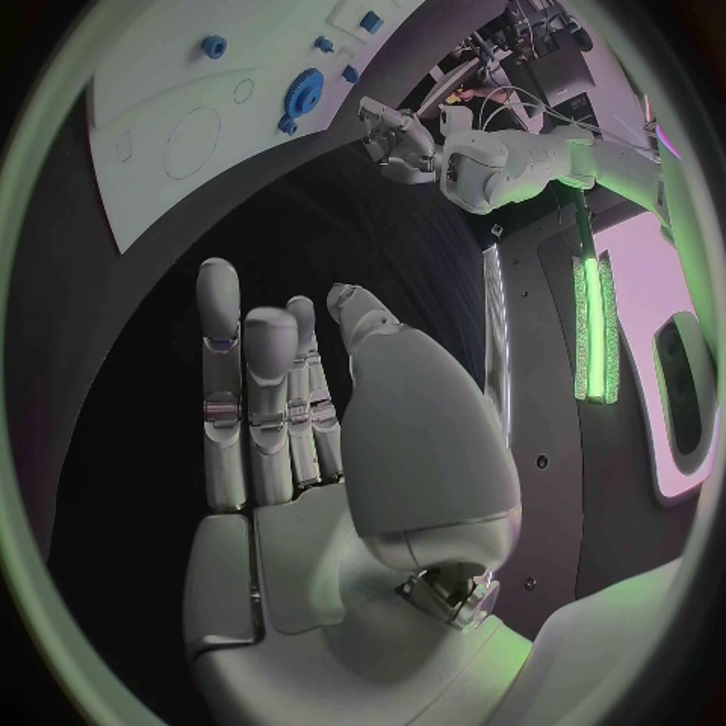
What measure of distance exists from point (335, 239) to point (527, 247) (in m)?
2.794

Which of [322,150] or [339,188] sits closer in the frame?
[322,150]

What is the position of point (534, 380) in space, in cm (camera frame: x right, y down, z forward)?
(141.1, 10.4, 126.3)

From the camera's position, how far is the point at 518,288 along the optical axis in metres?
1.872

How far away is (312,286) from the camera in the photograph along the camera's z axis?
0.686m

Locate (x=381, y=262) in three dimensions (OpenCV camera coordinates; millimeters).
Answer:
(119, -407, 963)

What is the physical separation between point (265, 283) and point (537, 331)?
2098 mm

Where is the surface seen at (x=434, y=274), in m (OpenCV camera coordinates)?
(0.538, -0.504, 1.315)

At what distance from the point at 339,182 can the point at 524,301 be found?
2058 mm

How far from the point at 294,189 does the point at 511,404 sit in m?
1.830

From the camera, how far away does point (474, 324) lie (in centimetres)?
163.4

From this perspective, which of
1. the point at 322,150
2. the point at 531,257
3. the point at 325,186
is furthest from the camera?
the point at 531,257

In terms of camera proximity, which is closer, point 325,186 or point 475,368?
point 325,186

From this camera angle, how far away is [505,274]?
2173mm

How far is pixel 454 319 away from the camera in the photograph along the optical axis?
1364mm

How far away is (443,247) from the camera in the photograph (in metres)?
1.572

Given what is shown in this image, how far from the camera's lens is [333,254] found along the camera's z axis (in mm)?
774

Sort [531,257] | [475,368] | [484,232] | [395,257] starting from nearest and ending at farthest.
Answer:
[395,257], [475,368], [531,257], [484,232]

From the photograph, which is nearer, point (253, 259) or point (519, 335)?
point (253, 259)

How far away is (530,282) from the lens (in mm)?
1740

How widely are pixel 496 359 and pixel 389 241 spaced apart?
4.419 ft

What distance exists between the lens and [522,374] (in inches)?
54.42

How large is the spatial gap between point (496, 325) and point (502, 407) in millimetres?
839
